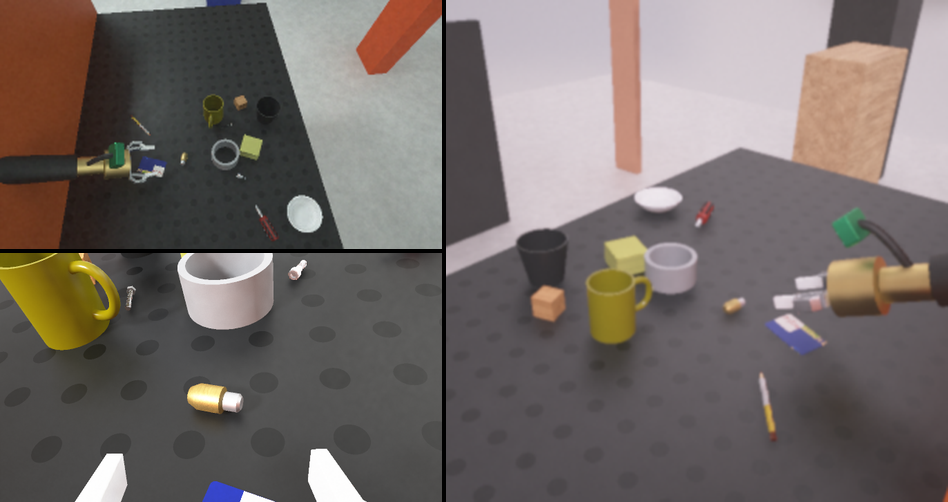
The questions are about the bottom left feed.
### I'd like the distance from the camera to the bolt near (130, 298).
0.350 meters

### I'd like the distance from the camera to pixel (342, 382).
0.232 meters

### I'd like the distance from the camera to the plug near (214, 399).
0.215 meters

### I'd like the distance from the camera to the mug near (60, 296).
0.274 meters

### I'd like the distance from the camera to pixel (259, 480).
0.189 meters

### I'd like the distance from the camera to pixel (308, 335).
0.274 meters

